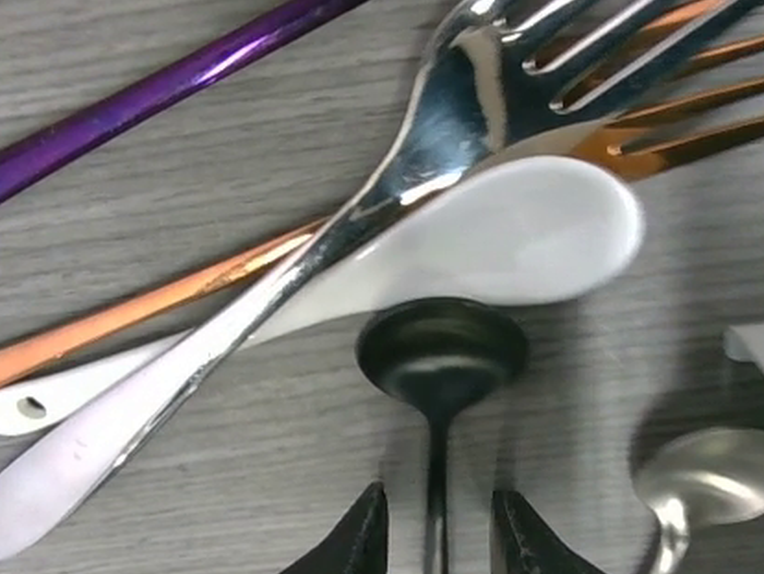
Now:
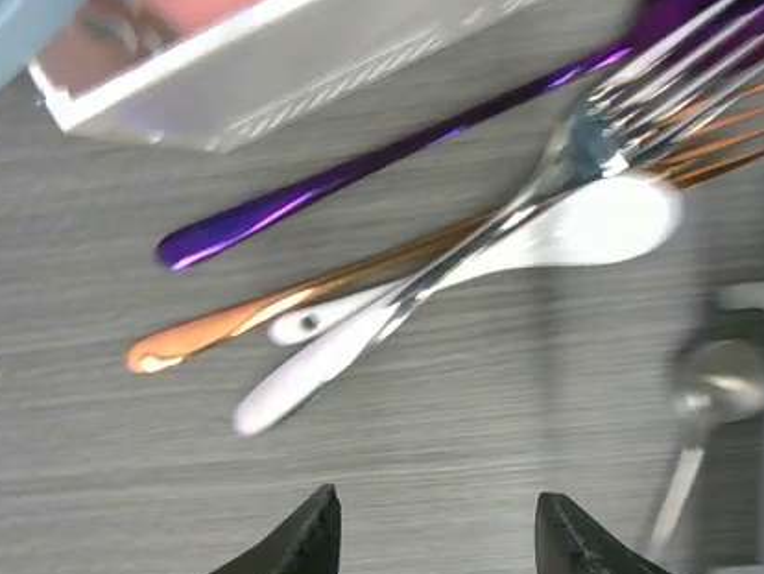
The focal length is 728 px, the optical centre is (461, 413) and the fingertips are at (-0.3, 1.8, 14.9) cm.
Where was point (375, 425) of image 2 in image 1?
[181, 536]
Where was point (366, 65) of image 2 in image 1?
out of view
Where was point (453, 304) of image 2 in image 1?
[274, 365]
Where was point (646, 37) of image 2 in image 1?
out of view
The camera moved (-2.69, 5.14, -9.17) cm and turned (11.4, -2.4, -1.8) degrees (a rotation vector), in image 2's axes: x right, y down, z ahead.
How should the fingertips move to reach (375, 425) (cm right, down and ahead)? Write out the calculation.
In image 1: (181, 536)
Lens distortion: small
Corrected for the turn = (181, 536) rotated by (-11.4, 2.4, 1.8) degrees = (195, 680)
Shift in y = 680 - 425 = 255 px
Pixels from centre = 680 - 413 = 267 px
Depth = (focal length * move down - pixels from centre * move ahead) / shift = (728 * 5.14 - 267 * (-9.17)) / 255 = (3741.92 - (-2448.39)) / 255 = 6190.31 / 255 = 24.3 cm
Right of the camera = (x - centre x) * depth / focal length = (375 - 461) * 24.3 / 728 = -2.9 cm
Down from the camera = (y - centre y) * depth / focal length = (425 - 413) * 24.3 / 728 = 0.4 cm
From the fingertips = (right, down, depth) - fingertips = (-2.9, 0.4, 24.3) - (-0.3, 1.8, 14.9) = (-2.6, -1.4, 9.4) cm
Would the fingertips close on that exact spot? no
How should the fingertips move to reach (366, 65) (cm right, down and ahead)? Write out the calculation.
In image 1: out of view, so can't triangulate
Estimated depth ≈ 19.1 cm
Right of the camera = (x - centre x) * depth / focal length = (366 - 461) * 19.1 / 728 = -2.5 cm
Down from the camera = (y - centre y) * depth / focal length = (65 - 413) * 19.1 / 728 = -9.1 cm
From the fingertips = (right, down, depth) - fingertips = (-2.5, -9.1, 19.1) - (-0.3, 1.8, 14.9) = (-2.2, -10.9, 4.2) cm
Would the fingertips close on that exact spot? no
